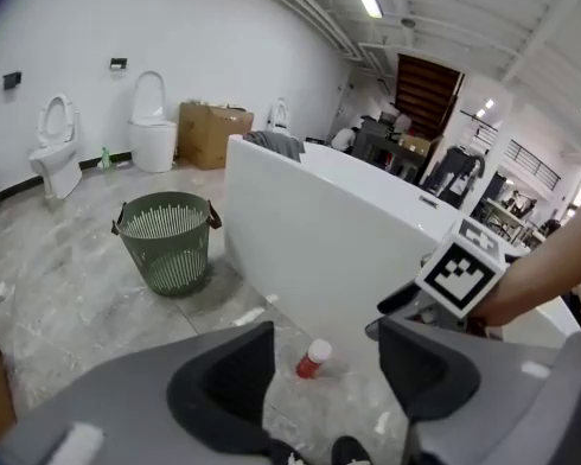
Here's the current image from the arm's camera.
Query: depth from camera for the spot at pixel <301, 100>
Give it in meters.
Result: 3.052 m
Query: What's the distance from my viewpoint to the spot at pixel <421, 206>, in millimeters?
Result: 750 mm
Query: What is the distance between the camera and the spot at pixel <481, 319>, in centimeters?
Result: 11.3 cm
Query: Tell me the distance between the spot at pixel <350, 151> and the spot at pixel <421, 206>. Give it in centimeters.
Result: 334.0 cm
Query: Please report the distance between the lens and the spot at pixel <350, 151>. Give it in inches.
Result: 140.8 in
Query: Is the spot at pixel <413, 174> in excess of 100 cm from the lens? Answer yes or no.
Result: Yes
